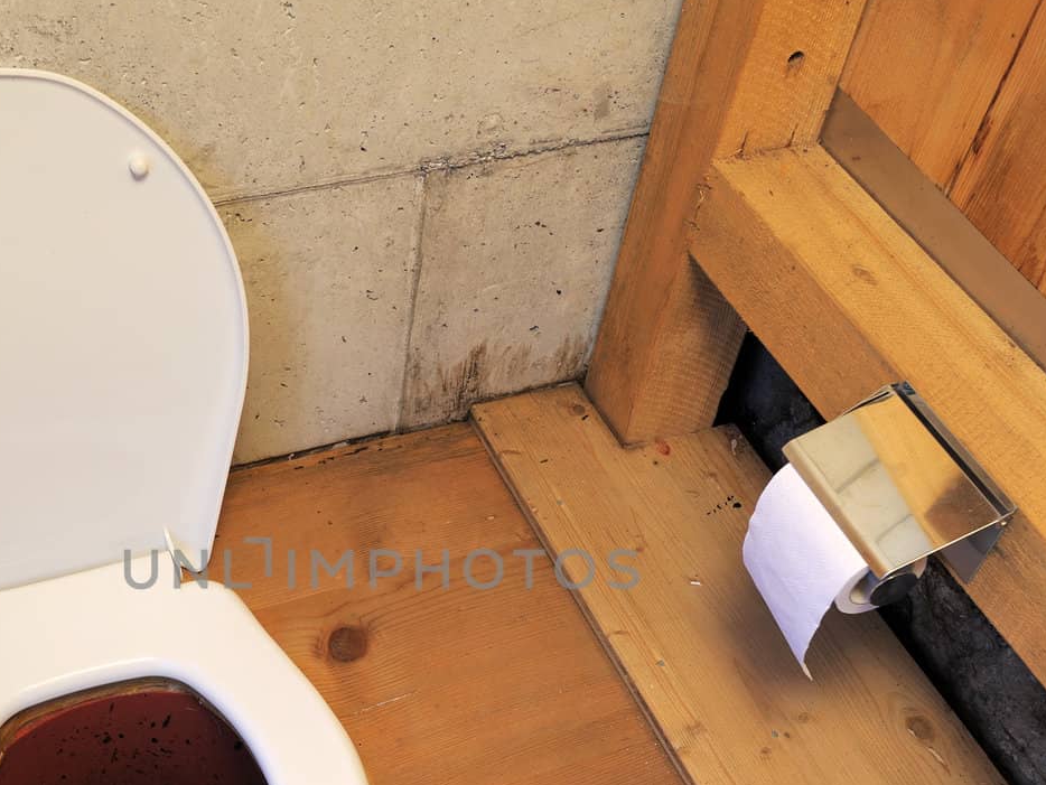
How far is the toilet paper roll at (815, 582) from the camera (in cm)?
100.6
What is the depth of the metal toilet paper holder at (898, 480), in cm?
94.0
